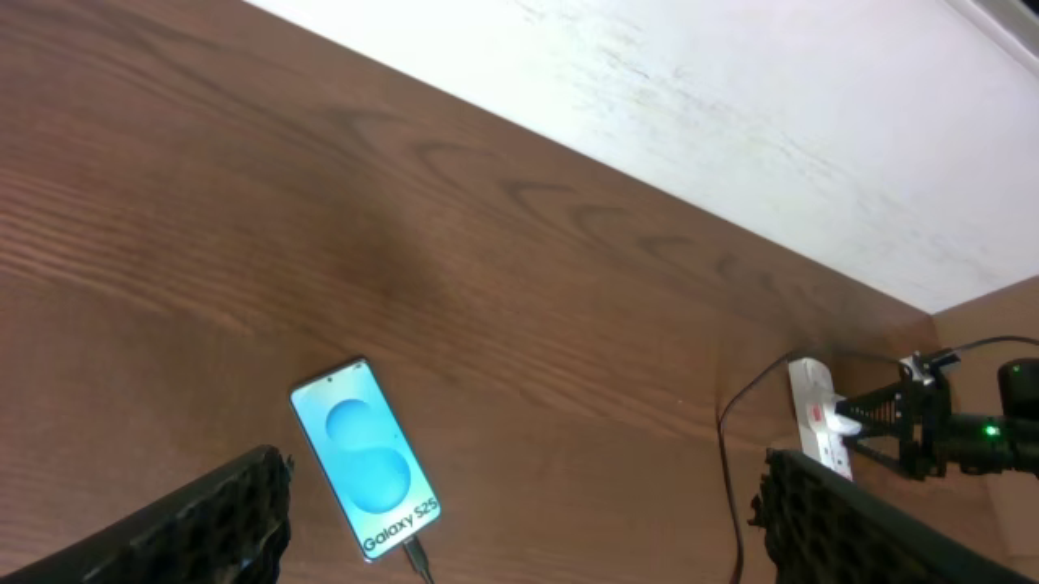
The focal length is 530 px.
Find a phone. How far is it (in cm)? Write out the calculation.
Position in the image: (351, 429)
Edges: (324, 375), (406, 539)
Size in pixels = √((406 − 324)² + (539 − 375)²) = 183 px
True size ≈ 14.6 cm
Depth = focal length × true size / size in pixels = 530 × 14.6 / 183 = 42.3 cm
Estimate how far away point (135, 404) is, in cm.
37.0
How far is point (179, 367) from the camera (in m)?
0.39
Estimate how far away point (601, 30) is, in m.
0.55
